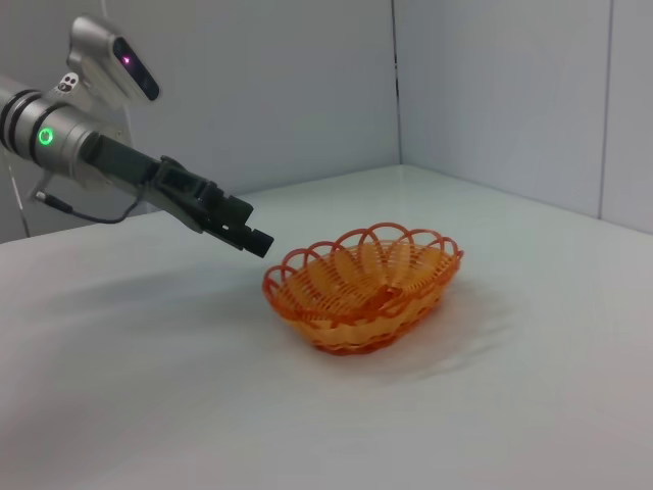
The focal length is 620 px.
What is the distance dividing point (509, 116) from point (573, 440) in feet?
1.573

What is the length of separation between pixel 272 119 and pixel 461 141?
26.3 cm

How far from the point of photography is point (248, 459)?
1.070 ft

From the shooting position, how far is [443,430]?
33.4 cm

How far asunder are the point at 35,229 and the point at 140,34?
51.1 centimetres

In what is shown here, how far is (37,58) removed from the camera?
99.2 cm

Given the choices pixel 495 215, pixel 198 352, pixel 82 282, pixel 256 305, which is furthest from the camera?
pixel 495 215

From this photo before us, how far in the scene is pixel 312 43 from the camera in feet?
2.822

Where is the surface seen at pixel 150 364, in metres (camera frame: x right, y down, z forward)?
(-0.127, 0.082, 0.433)

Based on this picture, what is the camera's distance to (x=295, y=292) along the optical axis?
458mm

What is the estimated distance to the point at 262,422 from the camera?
35.7cm

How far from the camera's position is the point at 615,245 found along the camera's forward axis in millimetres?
560

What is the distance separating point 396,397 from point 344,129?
0.611 meters

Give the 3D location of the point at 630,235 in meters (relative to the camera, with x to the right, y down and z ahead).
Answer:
(0.278, -0.012, 0.582)

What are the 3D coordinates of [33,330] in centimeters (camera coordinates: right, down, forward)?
(-24.3, 6.7, 50.7)

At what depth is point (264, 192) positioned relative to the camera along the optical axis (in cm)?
88.3

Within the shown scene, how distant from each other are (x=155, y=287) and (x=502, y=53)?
0.458 metres

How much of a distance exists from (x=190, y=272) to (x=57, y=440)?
10.16 inches

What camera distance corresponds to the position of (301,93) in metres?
0.875

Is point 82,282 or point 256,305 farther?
point 82,282

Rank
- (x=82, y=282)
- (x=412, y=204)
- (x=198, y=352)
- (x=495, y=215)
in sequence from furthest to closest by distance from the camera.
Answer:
(x=412, y=204)
(x=495, y=215)
(x=82, y=282)
(x=198, y=352)

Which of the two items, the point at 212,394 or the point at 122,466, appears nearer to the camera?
the point at 122,466

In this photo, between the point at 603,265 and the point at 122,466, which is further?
the point at 603,265
